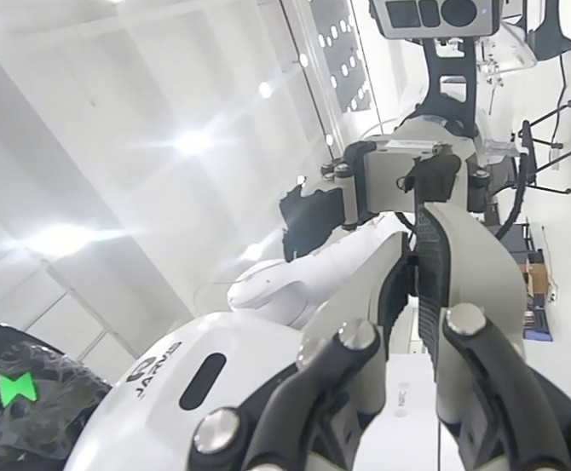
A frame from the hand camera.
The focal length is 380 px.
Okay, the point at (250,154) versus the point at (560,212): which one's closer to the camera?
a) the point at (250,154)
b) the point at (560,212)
b)
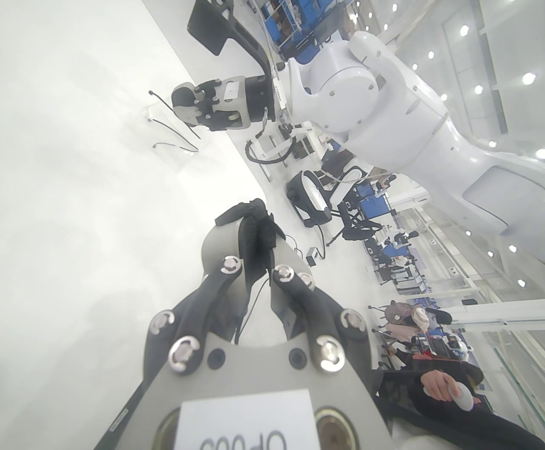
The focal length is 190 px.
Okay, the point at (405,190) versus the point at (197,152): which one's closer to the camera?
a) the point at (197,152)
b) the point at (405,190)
a)
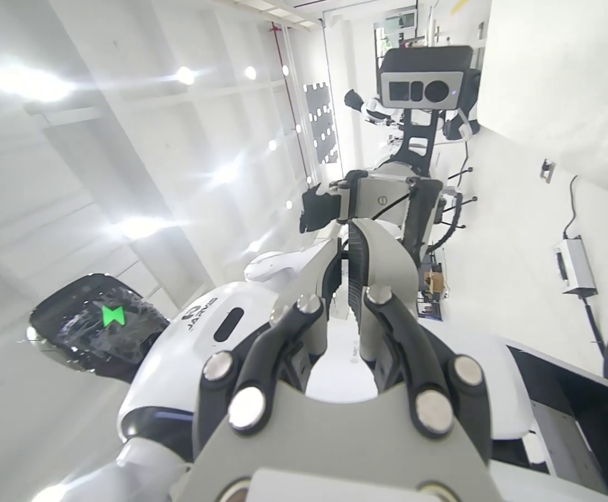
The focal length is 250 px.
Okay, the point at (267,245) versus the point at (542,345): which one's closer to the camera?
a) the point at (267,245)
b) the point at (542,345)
b)
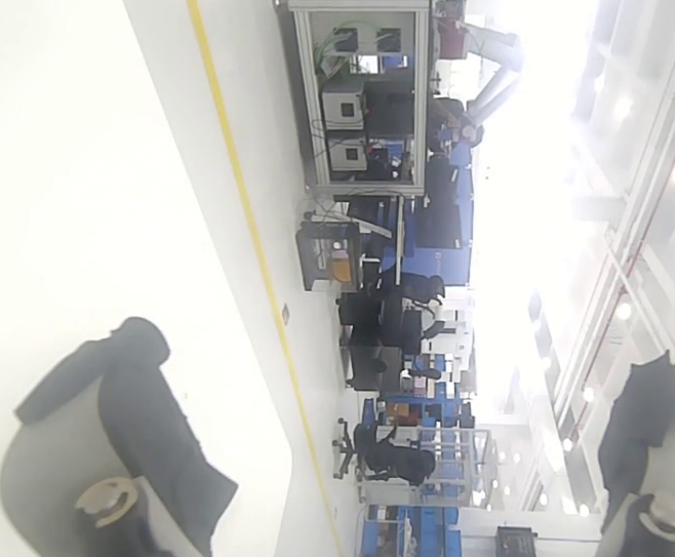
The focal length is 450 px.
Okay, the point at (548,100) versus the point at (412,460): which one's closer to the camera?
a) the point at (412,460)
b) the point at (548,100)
a)
